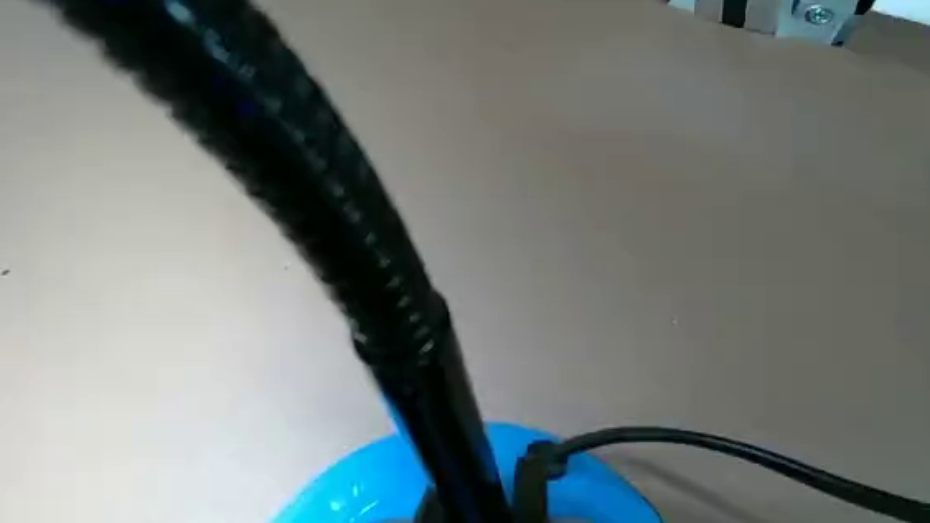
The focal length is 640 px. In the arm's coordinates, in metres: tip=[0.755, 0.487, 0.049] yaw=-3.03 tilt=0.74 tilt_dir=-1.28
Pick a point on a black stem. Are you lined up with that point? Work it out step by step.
Black stem: at (297, 177)
Spot straight below the gripper: (494, 485)
Gap right in the picture ≈ 0.009 m, ignoring height (the point only appears left of the landing spot because of the viewpoint)
Gap up in the picture ≈ -0.006 m, ignoring height (the point only appears above the landing spot because of the viewpoint)
Picture right, in the arm's axes = (cos(yaw), sin(yaw)) = (cos(-3.03), sin(-3.03)) = (-0.994, -0.111)
Picture up, in the arm's axes = (-sin(yaw), cos(yaw)) = (0.111, -0.994)
Move = gap right × picture right + gap up × picture up = 0.009 × (-0.994, -0.111) + (-0.006) × (0.111, -0.994) = (-0.010, 0.005) m
Target = tip + move = (0.755, 0.487) + (-0.010, 0.005) = (0.745, 0.492) m
Distance to move = √((-0.010)² + 0.005²) = 0.011 m
Lined up (within 0.02 m)? 0.011 < 0.02, so yes
